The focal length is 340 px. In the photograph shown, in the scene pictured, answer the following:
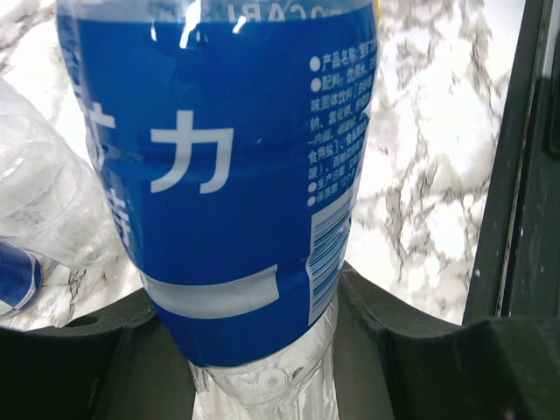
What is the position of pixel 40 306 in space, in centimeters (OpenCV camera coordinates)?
(-18.6, 7.1, 26.1)

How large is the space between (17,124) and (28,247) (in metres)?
0.081

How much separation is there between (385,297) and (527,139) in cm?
37.7

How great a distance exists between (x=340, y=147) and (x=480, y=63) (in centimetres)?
42.4

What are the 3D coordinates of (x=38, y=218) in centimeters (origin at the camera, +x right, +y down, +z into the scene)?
(-12.5, 0.2, 17.3)

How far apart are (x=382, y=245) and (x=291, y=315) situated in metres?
0.247

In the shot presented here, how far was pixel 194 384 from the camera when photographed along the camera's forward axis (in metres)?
0.122

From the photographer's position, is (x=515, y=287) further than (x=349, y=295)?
Yes

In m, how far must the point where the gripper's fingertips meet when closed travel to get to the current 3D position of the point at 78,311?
0.197

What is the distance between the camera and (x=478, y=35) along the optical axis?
0.404 m

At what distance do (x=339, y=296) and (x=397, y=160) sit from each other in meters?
0.257

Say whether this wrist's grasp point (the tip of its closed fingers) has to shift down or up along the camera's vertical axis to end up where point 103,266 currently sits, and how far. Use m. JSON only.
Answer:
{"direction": "down", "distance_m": 0.024}

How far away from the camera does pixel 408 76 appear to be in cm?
37.2

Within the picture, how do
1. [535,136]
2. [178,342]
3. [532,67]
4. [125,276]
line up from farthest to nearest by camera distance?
[532,67], [535,136], [125,276], [178,342]

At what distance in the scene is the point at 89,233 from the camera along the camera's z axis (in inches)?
8.76

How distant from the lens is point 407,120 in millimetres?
352

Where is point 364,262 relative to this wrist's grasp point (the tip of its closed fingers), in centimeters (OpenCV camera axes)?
(7.7, 2.3, 14.8)

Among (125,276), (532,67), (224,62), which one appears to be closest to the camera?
(224,62)

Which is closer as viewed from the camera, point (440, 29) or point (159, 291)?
point (159, 291)

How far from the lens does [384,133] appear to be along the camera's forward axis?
344 mm

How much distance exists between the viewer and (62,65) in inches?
13.18

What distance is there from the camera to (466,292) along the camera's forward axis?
297 mm

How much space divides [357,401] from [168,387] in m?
0.051

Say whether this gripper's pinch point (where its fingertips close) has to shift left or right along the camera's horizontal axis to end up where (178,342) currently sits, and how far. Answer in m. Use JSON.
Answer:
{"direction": "left", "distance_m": 0.018}

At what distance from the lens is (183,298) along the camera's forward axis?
64 mm

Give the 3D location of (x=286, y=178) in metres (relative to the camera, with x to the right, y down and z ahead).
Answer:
(0.001, -0.006, 0.057)

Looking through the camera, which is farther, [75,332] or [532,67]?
[532,67]
